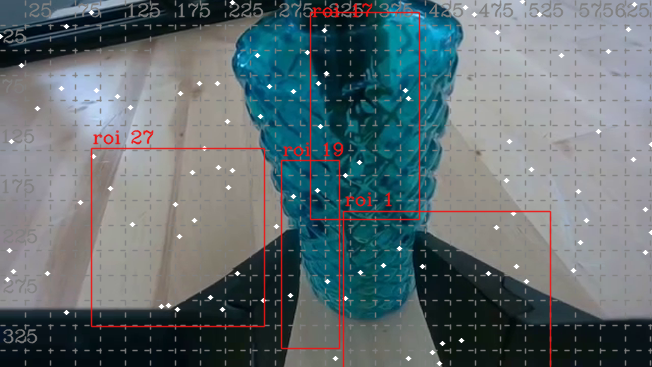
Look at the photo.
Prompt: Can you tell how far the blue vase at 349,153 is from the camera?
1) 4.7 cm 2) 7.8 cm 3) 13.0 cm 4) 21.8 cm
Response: 2)

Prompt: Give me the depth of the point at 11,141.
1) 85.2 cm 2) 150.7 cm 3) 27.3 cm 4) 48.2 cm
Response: 3)

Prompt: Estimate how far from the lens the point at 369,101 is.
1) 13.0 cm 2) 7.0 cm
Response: 2)

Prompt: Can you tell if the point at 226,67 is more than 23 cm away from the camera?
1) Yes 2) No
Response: 1)

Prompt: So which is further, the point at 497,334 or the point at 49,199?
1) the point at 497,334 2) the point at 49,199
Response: 2)

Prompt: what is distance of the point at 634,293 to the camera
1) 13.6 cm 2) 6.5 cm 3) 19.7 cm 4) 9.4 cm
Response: 1)

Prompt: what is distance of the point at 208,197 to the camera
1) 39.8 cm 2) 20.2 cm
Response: 2)

